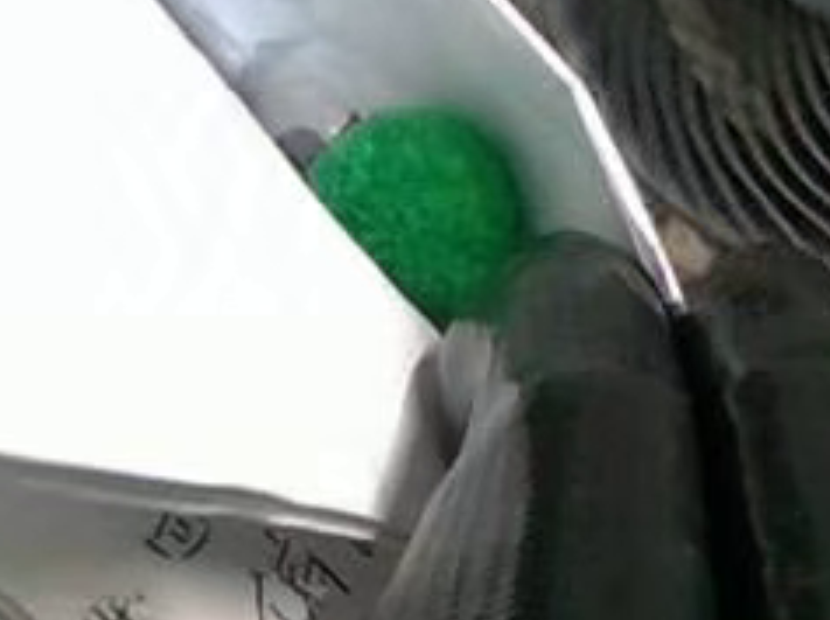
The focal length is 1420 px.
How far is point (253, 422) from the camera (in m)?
0.09
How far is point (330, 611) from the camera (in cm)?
10.1
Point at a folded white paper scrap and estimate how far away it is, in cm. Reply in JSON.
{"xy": [124, 299], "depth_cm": 9.1}
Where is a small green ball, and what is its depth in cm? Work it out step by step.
Position in the image: (425, 204)
Edge pixels: (373, 256), (501, 142)
Span in the image = √((501 - 373)² + (256 - 142)²) = 171 px
True span ≈ 1.4 cm
Depth = focal length · true span / span in the image = 1420 · 1.4 / 171 = 11.6 cm
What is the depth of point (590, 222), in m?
0.11
